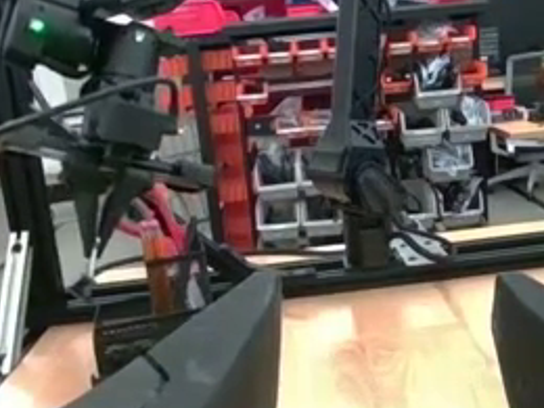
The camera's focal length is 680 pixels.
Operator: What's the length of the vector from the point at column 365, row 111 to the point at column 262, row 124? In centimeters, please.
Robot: about 172.0 centimeters
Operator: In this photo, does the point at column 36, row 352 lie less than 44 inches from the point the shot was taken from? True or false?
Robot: true
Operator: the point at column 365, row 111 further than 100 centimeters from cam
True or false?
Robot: false
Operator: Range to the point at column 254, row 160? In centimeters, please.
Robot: about 239.9 centimeters
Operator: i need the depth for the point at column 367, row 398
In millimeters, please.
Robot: about 512 millimeters
